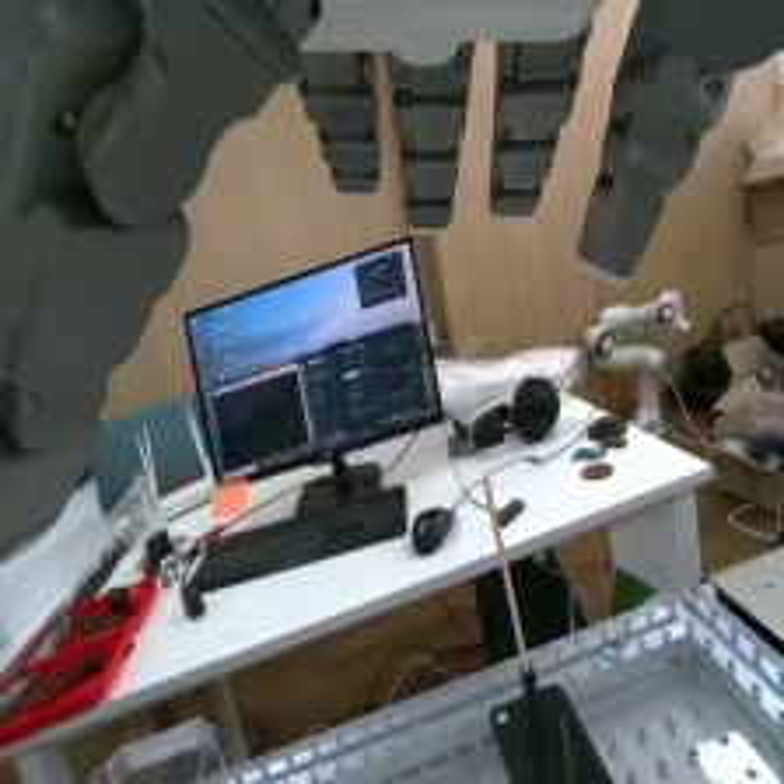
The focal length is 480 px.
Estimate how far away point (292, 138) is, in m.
2.659
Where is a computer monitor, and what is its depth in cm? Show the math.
Location: (334, 362)
Edges: (200, 403), (433, 357)
Size in the image = sqrt((433 - 200)^2 + (403 - 357)^2) = 237 px
Actual size ≈ 54.2 cm
Depth = focal length * actual size / size in the image = 480 * 54.2 / 237 = 109.8 cm
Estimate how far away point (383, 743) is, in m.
0.440
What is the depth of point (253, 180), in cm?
265.9
